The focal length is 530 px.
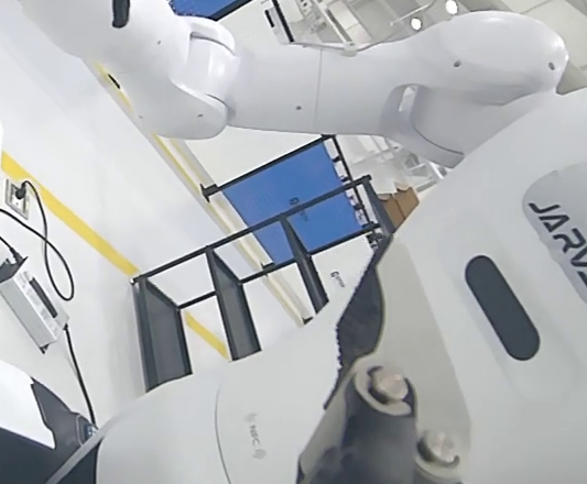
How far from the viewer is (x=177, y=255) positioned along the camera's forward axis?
9.918 feet

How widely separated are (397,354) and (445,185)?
14.46 inches

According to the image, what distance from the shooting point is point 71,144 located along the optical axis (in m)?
2.287

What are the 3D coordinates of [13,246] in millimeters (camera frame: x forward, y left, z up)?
(1539, 872, -23)

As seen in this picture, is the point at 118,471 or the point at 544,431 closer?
the point at 544,431

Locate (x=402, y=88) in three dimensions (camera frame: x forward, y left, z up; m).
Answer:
(0.549, -0.100, 0.145)

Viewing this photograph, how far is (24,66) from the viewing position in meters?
2.163

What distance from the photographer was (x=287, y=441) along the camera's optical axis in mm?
467

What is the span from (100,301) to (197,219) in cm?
179.4

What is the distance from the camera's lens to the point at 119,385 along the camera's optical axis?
1.849 meters

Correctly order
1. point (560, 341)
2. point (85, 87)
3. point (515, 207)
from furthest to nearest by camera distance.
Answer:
point (85, 87), point (515, 207), point (560, 341)

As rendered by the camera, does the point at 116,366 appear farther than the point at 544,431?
Yes

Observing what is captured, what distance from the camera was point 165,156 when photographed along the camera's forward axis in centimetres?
364.4

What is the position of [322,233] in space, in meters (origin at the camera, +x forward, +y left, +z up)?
(3.439, -0.164, 0.051)

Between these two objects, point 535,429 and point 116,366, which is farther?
point 116,366

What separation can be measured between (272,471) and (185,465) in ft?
0.291

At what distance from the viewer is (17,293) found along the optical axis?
1383mm

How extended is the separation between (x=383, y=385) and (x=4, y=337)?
4.888 feet

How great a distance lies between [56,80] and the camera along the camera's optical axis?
2459 millimetres

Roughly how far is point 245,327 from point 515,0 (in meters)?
4.036

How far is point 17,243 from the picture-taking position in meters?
1.559

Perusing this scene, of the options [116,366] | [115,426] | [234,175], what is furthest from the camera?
[234,175]

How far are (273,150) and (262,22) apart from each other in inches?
38.16
